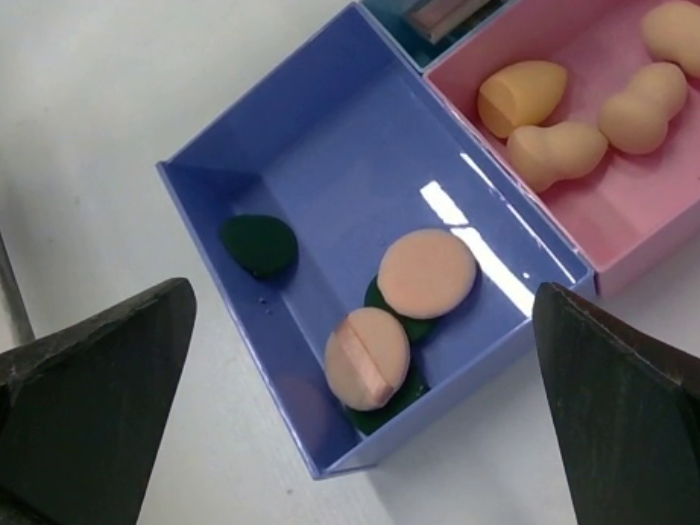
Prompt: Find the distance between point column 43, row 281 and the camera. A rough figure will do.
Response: 51 cm.

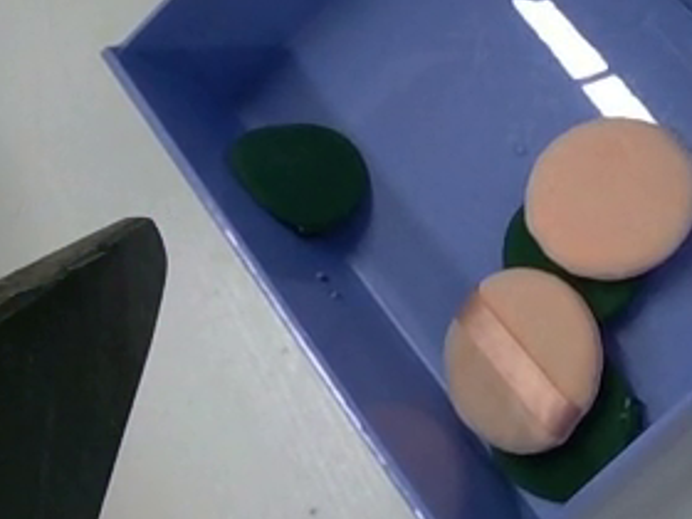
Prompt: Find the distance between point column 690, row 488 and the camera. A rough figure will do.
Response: 31 cm.

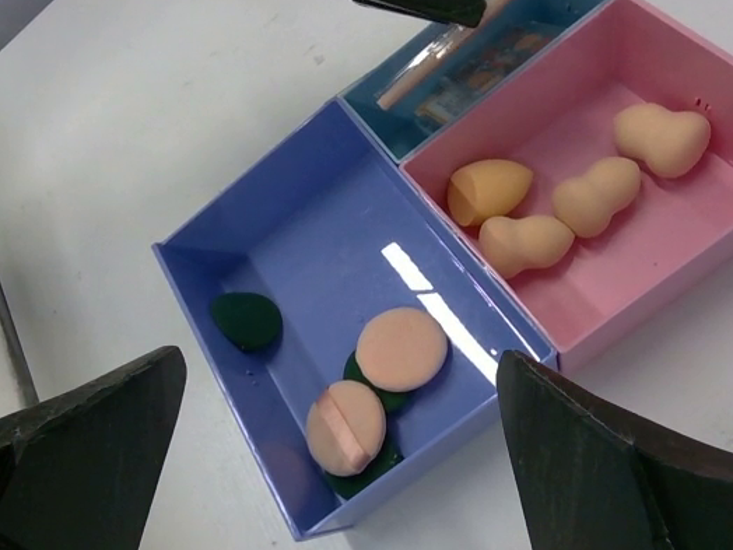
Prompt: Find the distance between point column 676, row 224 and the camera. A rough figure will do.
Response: 33 cm.

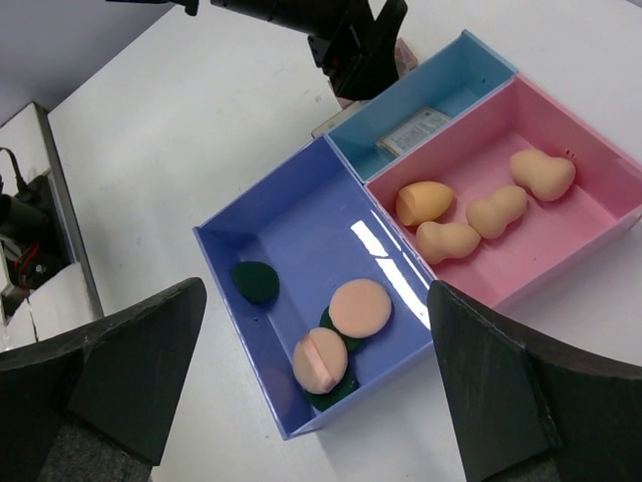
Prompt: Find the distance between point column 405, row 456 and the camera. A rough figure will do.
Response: 33 cm.

